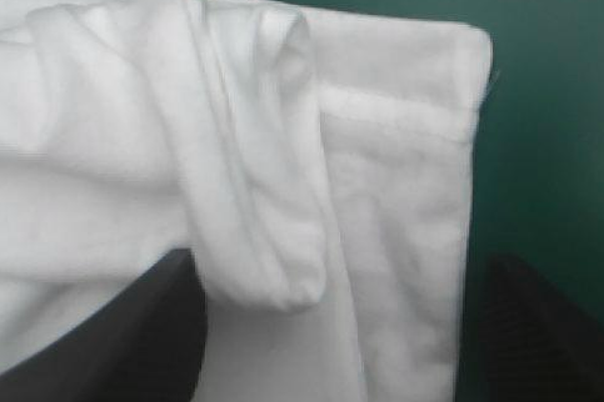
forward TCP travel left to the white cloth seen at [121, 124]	1.2 cm
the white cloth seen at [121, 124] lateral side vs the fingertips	Left
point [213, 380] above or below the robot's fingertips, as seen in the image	Below
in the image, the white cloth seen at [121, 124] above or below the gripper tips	Above
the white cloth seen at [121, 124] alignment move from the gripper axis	Left by 4.3 cm and up by 3.2 cm
